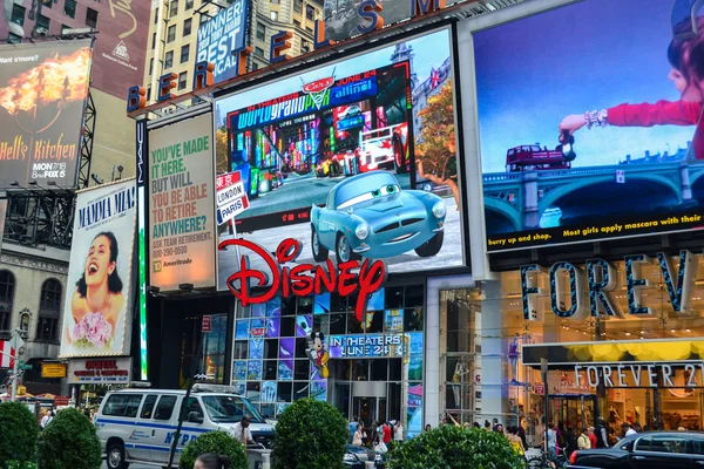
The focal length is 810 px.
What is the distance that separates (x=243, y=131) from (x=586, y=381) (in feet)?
64.2

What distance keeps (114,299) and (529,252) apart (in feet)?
80.1

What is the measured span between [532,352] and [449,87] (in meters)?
10.6

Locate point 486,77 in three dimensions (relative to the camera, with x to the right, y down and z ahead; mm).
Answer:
(5061, -5900, 30672)

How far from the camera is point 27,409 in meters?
17.8

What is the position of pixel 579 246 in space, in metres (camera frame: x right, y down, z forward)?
(8.10, 0.44, 29.05)

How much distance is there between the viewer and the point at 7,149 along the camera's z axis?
192ft

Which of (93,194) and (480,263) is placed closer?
(480,263)

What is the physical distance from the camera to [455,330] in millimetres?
32906

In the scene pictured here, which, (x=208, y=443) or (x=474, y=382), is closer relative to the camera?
(x=208, y=443)

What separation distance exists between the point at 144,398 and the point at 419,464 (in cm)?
1642

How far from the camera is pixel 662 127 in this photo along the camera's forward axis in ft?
86.5

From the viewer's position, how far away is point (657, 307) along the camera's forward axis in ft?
91.4

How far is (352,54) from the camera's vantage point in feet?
114

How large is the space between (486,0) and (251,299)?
16974 millimetres

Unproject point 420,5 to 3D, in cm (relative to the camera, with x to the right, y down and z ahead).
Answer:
(281, -938, 3328)

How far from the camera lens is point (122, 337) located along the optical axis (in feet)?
143

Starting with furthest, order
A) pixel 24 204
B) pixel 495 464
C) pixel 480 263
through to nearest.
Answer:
pixel 24 204
pixel 480 263
pixel 495 464

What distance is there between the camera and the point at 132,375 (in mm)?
43406

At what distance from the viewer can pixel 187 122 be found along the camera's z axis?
135ft

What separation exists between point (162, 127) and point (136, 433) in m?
22.2

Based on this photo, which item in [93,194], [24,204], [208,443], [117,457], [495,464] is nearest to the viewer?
[495,464]

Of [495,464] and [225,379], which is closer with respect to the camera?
[495,464]
